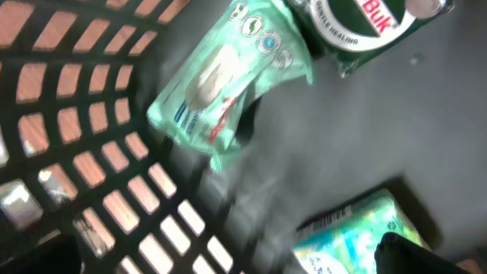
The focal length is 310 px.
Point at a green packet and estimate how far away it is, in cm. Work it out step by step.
Position in the image: (251, 55)
Opposite edges: (190, 148), (291, 13)
Size in pixels = √((291 − 190)² + (148 − 13)²) = 169 px
Actual size ≈ 9.7 cm
Distance = focal length × actual size / size in pixels = 310 × 9.7 / 169 = 17.8 cm
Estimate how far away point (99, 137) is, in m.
0.208
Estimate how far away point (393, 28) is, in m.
0.149
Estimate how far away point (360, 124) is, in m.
0.197
